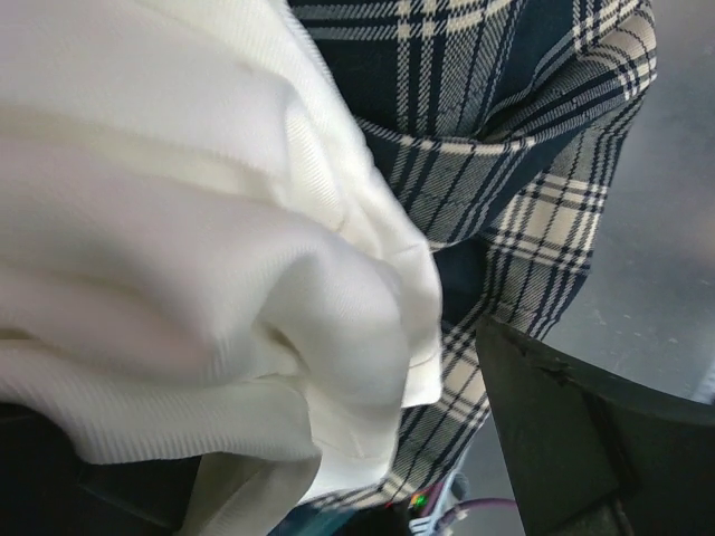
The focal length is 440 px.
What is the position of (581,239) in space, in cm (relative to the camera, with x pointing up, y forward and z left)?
(1.4, 18.2, -9.3)

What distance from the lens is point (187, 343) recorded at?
0.063 metres

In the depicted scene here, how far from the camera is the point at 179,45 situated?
7.0cm

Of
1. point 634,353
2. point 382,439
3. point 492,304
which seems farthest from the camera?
point 634,353

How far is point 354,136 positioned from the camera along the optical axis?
0.342 ft

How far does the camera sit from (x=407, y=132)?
4.40 inches

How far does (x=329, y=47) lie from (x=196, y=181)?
43mm

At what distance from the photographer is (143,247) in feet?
0.204

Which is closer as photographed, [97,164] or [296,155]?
[97,164]

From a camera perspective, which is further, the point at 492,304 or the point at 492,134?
the point at 492,304

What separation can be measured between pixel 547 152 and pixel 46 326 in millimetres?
135

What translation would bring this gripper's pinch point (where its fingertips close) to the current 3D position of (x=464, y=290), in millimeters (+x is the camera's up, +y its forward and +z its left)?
(11, 46, -49)

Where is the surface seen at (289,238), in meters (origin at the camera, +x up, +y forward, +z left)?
(0.006, 0.074, 0.012)

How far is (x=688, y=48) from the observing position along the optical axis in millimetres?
297

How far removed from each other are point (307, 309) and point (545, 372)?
0.057 m

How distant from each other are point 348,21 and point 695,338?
52.2cm

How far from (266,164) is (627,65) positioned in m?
0.128

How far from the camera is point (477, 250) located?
7.50 inches

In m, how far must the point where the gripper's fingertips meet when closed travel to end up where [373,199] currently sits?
0.051

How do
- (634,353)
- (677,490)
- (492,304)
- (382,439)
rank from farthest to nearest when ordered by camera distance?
(634,353)
(492,304)
(382,439)
(677,490)

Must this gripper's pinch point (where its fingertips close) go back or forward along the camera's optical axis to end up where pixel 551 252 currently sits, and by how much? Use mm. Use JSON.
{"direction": "forward", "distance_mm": 35}

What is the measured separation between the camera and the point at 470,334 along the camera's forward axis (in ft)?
0.644

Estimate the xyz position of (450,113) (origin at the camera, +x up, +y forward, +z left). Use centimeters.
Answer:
(4.0, 11.0, -2.3)

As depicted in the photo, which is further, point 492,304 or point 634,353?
point 634,353

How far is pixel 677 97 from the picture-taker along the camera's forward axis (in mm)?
311

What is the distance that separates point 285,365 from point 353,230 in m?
0.043

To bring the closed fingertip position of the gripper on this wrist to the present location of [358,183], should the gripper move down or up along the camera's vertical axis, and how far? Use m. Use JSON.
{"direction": "up", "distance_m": 0.042}
